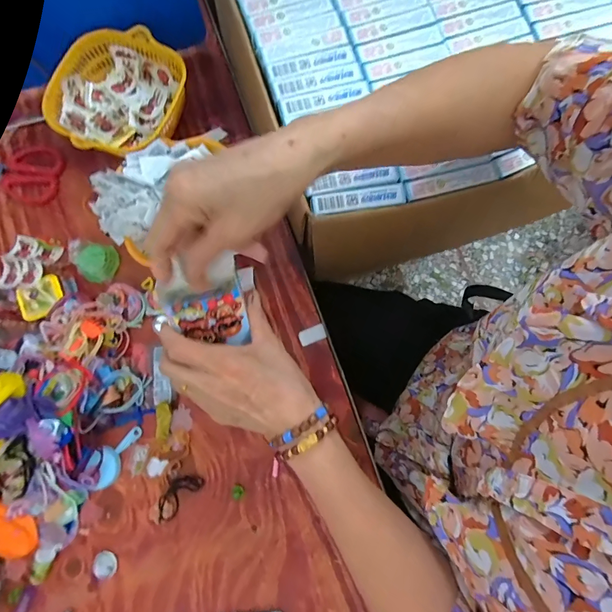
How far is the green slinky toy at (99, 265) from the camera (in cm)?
42.2
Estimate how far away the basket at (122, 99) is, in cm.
43.8
